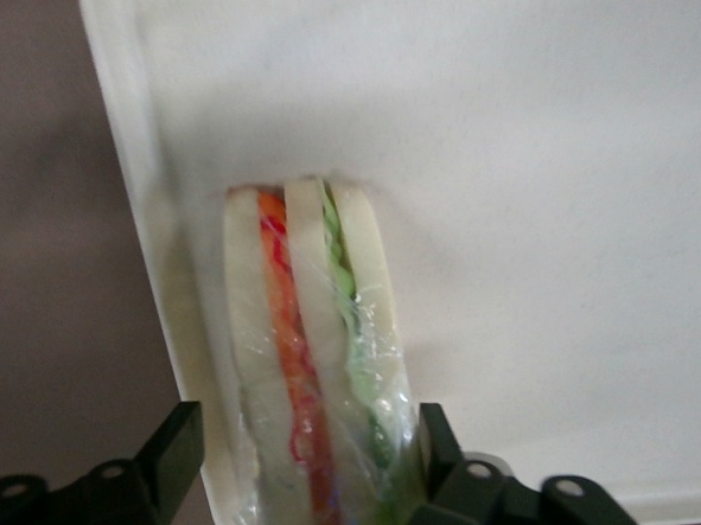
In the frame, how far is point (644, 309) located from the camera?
0.613 feet

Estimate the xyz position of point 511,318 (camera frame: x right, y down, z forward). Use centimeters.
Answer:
(6.5, 2.2, 18.5)

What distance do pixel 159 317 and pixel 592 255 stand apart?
16.9 centimetres

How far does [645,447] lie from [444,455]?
0.521 ft

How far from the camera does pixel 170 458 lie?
0.12 metres

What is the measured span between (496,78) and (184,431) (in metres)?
0.14

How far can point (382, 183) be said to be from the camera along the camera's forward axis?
16.0 centimetres

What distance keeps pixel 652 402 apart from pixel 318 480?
0.17 meters

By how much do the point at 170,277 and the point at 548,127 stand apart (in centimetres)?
14.3

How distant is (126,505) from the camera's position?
9.3cm

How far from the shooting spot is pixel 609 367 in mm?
198

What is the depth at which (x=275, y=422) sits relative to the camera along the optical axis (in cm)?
12.0

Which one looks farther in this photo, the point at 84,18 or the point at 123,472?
the point at 84,18

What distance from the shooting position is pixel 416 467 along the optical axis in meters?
0.12

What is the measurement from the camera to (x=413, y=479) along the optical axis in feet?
0.40

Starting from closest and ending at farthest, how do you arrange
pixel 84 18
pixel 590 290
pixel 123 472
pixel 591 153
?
pixel 123 472
pixel 84 18
pixel 591 153
pixel 590 290

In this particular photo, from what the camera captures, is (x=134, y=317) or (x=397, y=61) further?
(x=134, y=317)

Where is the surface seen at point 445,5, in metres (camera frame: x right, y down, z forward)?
(0.029, -0.078, 0.140)

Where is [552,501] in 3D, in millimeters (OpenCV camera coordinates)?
(43, 51, 97)

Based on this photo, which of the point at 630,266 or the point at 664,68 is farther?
the point at 630,266

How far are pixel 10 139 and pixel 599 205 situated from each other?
20.4 centimetres

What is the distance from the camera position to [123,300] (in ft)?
0.57

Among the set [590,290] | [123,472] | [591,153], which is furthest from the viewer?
[590,290]
